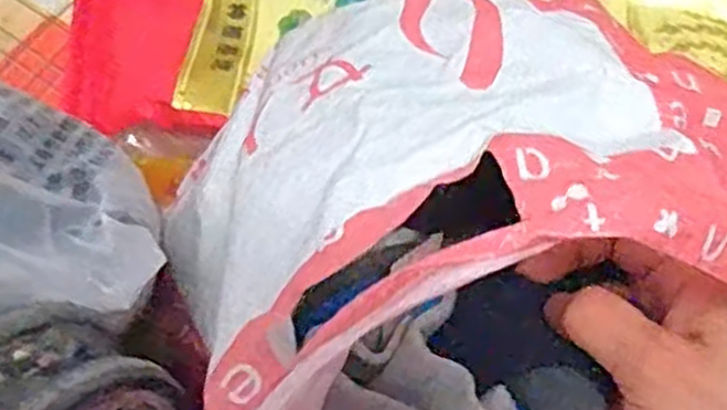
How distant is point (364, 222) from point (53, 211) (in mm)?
87

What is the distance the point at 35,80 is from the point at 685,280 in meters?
0.386

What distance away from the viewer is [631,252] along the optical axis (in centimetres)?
28.7

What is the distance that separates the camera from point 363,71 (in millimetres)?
256

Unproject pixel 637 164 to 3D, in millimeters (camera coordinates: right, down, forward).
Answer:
(67, -10, 201)

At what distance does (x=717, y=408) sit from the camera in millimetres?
239

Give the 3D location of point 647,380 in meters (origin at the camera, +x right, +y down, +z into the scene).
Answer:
(0.087, 0.053, 0.251)

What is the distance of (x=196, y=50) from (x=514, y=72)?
268 millimetres

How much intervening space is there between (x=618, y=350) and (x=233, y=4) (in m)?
0.318

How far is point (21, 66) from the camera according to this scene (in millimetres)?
511

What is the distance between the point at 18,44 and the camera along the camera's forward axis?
0.522 metres

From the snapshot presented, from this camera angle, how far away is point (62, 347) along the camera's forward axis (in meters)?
0.244

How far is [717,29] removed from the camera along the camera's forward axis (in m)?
0.444

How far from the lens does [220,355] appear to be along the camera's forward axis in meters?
0.201

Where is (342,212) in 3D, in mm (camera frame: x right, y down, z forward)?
(-4, 2, 208)

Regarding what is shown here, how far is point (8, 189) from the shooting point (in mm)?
229

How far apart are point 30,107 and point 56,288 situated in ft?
0.222
